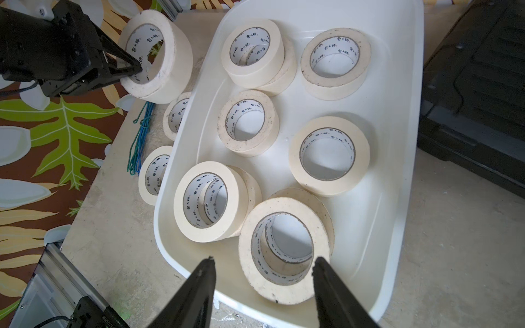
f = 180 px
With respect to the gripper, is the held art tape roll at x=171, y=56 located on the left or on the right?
left

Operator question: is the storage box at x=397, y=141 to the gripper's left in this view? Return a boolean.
false

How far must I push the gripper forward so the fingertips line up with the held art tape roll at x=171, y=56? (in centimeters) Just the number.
22.7

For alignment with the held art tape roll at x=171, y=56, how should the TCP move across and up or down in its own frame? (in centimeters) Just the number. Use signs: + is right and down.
[-12.8, -9.7]

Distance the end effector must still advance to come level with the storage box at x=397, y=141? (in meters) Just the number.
0.152

